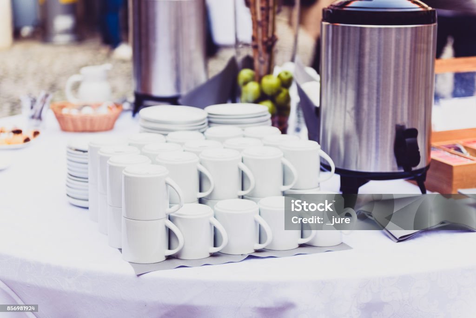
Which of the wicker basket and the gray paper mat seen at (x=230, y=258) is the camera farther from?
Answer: the wicker basket
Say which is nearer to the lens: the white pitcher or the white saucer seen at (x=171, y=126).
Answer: the white saucer
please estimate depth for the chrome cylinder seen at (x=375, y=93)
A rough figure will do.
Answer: 2.0 metres
